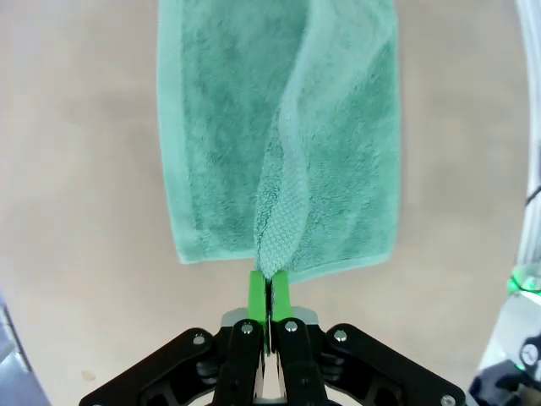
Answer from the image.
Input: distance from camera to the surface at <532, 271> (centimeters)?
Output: It's roughly 42.4 cm from the lens.
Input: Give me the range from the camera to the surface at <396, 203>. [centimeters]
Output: 24.1 cm.
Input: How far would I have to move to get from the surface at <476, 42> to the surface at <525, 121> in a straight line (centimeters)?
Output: About 10.0 cm, straight-line.
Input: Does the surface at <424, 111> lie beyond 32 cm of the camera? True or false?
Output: false
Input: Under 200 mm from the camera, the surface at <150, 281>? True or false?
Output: false
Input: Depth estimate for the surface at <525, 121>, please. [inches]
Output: Around 9.2 in.
